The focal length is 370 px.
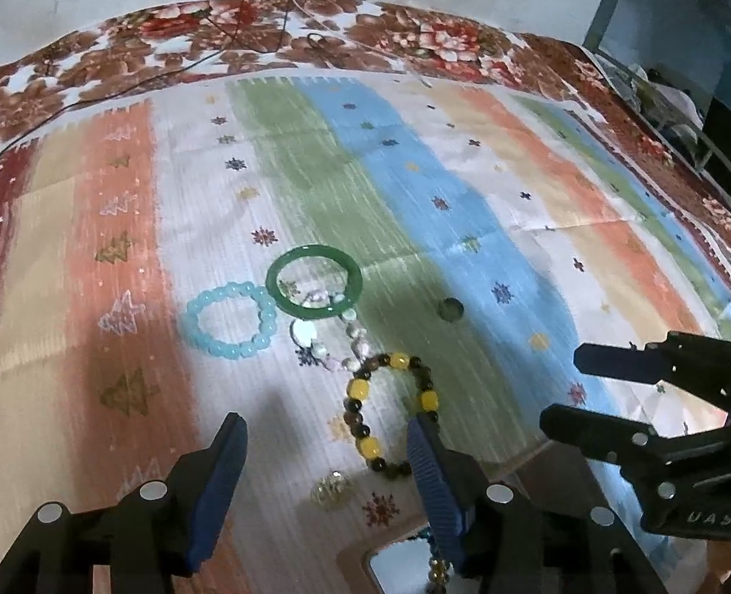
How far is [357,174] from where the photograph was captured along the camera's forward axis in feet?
1.286

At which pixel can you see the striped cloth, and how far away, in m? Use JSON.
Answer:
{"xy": [380, 187], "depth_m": 0.385}

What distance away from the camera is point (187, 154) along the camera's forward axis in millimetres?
362

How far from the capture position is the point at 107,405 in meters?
0.194

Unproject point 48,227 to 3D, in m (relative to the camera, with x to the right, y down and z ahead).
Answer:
(-0.315, -0.081, 0.268)

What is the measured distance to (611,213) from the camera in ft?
1.661

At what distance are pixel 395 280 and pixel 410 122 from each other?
30.9cm

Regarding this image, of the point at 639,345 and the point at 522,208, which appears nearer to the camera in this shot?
the point at 639,345

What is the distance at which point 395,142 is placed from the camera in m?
0.451

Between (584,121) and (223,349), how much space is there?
1064 mm

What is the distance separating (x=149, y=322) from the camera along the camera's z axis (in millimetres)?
239

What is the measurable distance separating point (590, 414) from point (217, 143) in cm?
43.2

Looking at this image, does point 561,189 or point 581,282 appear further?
point 561,189

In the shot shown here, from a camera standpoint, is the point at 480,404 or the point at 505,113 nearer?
the point at 480,404

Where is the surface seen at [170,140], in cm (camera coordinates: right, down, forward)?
(-22.9, -19.7, 37.6)

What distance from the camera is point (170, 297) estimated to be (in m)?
0.255

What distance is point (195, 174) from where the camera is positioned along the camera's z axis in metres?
0.345

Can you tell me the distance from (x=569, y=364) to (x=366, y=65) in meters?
0.638
